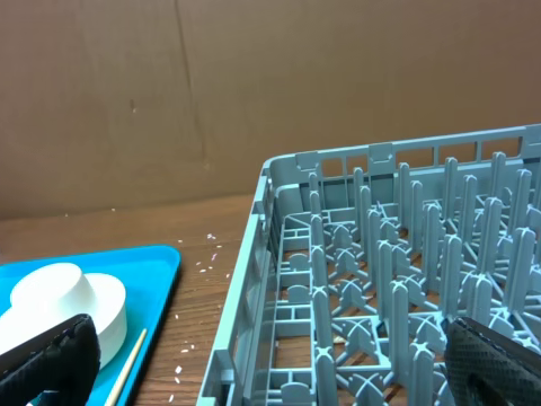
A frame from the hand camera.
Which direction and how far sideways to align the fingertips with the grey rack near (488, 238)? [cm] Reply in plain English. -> Compared with the fingertips, the grey rack near (488, 238) sits off to the side by 20.2 centimeters right.
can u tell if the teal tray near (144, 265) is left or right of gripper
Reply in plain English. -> The teal tray near (144, 265) lies to the gripper's left.
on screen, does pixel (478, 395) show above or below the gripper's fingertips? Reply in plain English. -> In the photo, pixel (478, 395) is below the gripper's fingertips.
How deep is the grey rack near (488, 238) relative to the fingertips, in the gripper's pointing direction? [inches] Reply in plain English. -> The gripper's remaining advance to be level with the grey rack near (488, 238) is 8.8 inches.
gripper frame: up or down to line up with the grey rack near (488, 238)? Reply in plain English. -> For pointing at the grey rack near (488, 238), the required vertical shift in gripper coordinates is down.
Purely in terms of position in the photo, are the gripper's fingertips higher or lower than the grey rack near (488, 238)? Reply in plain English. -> The gripper's fingertips are lower in the photo.
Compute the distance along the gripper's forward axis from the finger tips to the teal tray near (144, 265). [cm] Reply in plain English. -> To be level with the teal tray near (144, 265), the gripper must still advance 32.5 centimeters.
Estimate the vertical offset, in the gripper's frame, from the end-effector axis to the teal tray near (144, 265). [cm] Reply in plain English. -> In the gripper's frame, the vertical correction needed to align with the teal tray near (144, 265) is 20.3 centimeters down.
